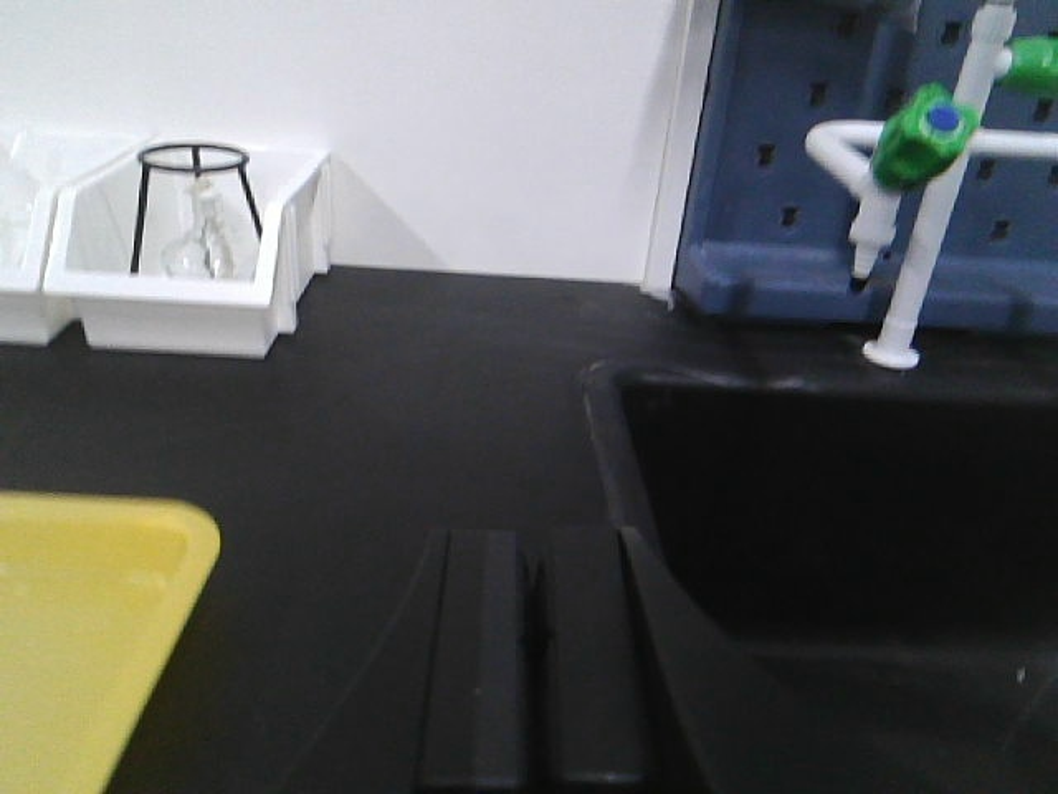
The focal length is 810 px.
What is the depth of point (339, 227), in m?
0.805
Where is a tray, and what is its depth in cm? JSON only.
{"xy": [83, 612], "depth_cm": 38.9}
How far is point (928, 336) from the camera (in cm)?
74.6
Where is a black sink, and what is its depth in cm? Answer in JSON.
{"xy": [827, 495], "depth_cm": 68.8}
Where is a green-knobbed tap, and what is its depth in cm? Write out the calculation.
Location: (911, 181)
Opposite edges: (893, 116), (946, 165)
Apparent span = √((946 - 893)² + (165 - 116)²) = 72 px
Physical span ≈ 3.9 cm
Depth = focal length × physical span / apparent span = 810 × 3.9 / 72 = 43.9 cm
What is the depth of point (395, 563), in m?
0.436
